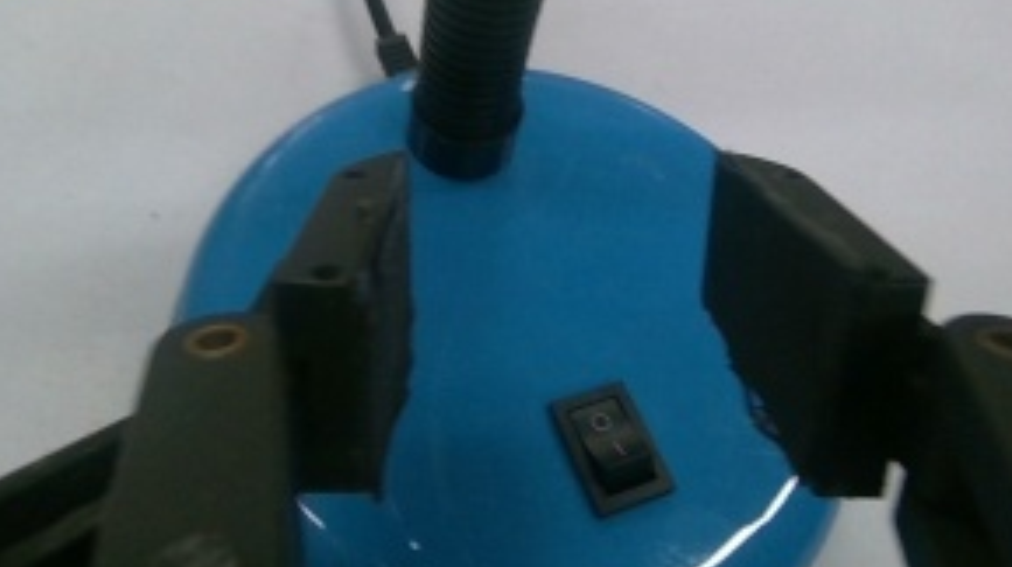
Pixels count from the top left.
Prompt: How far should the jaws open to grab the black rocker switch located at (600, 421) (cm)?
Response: 1.4 cm

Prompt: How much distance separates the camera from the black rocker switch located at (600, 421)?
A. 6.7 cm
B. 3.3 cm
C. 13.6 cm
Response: C. 13.6 cm

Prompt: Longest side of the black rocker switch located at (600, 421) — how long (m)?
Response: 0.020 m

